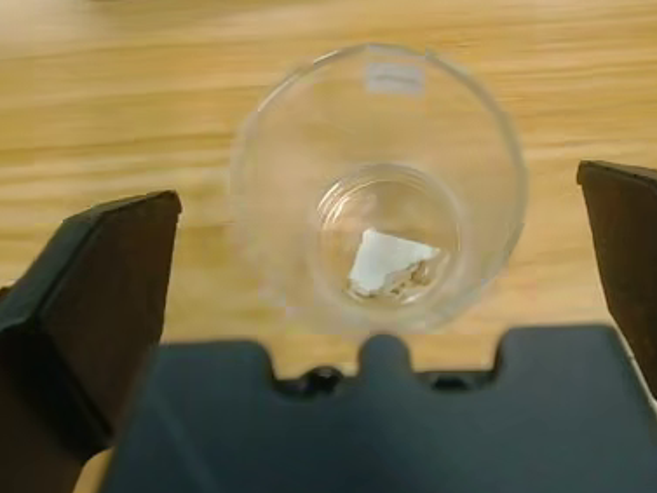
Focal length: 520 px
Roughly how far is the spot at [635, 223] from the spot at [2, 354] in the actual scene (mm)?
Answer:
My estimate is 106 millimetres.
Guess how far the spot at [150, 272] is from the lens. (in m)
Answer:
0.110 metres or so.
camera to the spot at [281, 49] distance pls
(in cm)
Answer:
About 22.6 centimetres.
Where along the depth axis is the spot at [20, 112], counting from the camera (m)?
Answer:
I'd estimate 0.240 metres.
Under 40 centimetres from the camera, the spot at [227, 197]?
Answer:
yes
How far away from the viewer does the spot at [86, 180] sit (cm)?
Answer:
The camera is 22.8 centimetres from the spot at [86, 180].
